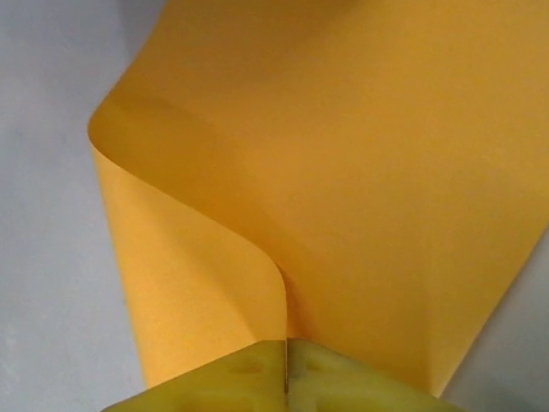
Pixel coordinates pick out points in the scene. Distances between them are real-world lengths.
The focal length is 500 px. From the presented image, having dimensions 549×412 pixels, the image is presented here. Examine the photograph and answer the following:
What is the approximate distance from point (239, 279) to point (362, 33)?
2.04 inches

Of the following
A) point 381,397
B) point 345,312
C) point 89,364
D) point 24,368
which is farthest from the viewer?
point 24,368

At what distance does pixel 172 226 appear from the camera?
0.106 meters

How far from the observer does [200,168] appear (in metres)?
0.112

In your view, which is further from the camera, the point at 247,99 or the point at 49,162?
the point at 49,162

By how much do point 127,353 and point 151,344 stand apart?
31 millimetres

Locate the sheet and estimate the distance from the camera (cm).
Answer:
[383, 138], 8.7 cm

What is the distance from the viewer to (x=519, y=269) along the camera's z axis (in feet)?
0.247

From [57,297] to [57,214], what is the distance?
0.026m

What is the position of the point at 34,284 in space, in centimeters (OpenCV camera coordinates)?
(-7.8, 2.6, 16.3)

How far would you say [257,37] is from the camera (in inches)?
4.06

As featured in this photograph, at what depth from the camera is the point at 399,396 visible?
7.1cm

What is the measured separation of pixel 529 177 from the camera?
0.074m

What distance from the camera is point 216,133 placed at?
110 millimetres

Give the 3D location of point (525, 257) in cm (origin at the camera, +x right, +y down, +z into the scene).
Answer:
(3.8, 0.8, 7.5)

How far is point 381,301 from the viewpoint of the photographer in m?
0.089

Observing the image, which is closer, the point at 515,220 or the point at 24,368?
the point at 515,220
